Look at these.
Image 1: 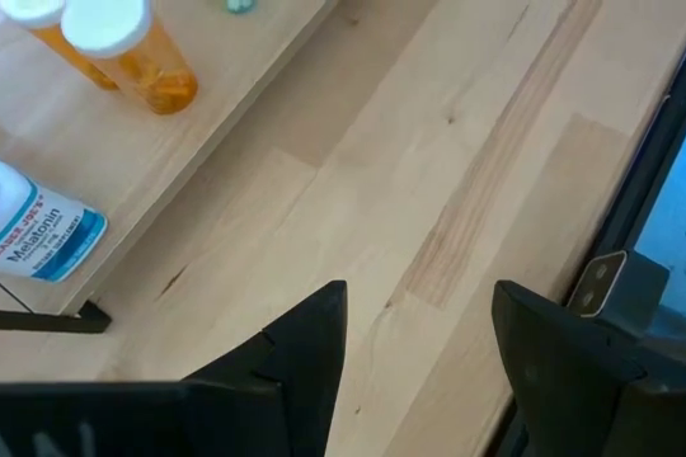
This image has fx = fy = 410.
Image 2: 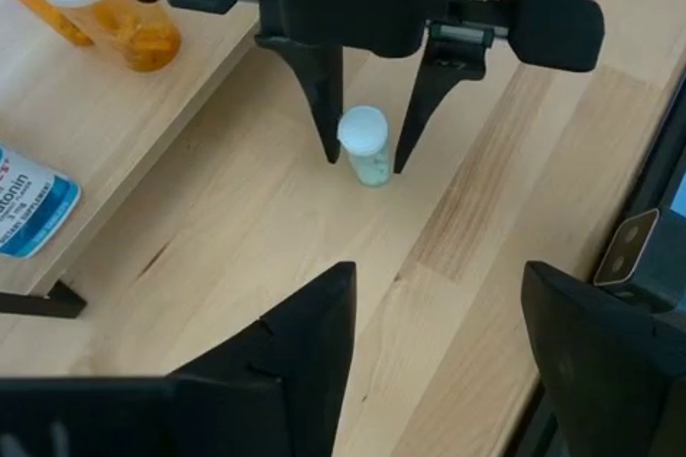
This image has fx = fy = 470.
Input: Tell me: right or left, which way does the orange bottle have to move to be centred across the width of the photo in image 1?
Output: right
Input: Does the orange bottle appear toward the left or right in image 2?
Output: left
